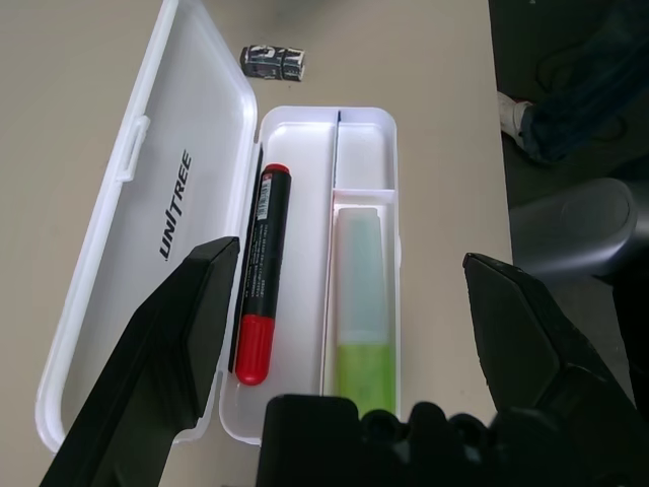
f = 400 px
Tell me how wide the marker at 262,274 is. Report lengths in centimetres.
1.9 cm.
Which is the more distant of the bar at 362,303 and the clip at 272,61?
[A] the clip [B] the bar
A
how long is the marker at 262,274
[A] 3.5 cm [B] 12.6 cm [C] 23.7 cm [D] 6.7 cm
B
